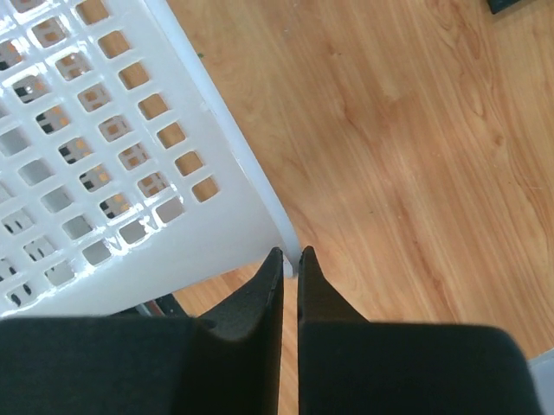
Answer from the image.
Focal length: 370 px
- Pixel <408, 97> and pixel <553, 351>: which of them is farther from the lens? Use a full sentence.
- Between pixel <408, 97> and pixel <553, 351>, the object deeper in the scene is pixel <553, 351>.
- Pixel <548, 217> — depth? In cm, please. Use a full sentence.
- The photo places pixel <548, 217> at a depth of 36.0 centimetres.
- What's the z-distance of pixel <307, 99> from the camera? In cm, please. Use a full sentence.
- Pixel <307, 99> is at a depth of 34.2 centimetres.
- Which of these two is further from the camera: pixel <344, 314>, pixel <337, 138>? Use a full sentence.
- Measured from the camera, the farther of pixel <344, 314> and pixel <337, 138> is pixel <337, 138>.
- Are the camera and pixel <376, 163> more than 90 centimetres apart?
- No.
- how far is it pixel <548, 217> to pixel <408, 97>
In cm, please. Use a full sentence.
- In the real scene, pixel <548, 217> and pixel <408, 97> are separated by 19.7 centimetres, point to point.
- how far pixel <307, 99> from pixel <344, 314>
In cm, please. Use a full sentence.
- Pixel <307, 99> and pixel <344, 314> are 28.7 centimetres apart.
